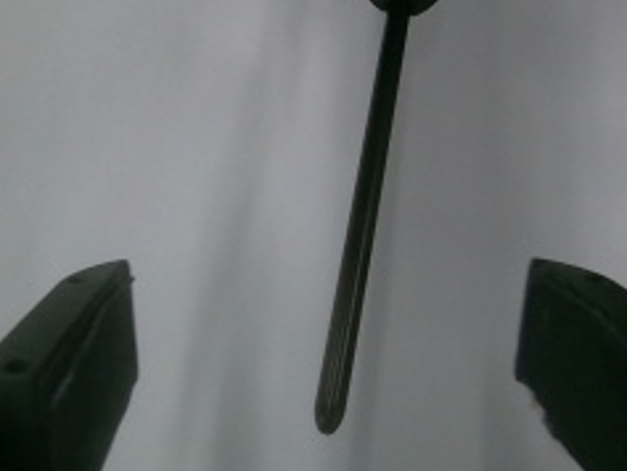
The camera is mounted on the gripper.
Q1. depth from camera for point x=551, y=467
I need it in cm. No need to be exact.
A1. 17 cm

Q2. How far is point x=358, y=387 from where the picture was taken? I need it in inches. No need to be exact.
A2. 7 in

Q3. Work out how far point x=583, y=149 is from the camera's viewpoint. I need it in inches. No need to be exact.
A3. 8 in

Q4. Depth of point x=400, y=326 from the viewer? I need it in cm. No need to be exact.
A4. 17 cm

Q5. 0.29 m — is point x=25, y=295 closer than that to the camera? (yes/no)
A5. Yes

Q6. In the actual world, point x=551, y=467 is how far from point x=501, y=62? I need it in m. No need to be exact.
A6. 0.13 m

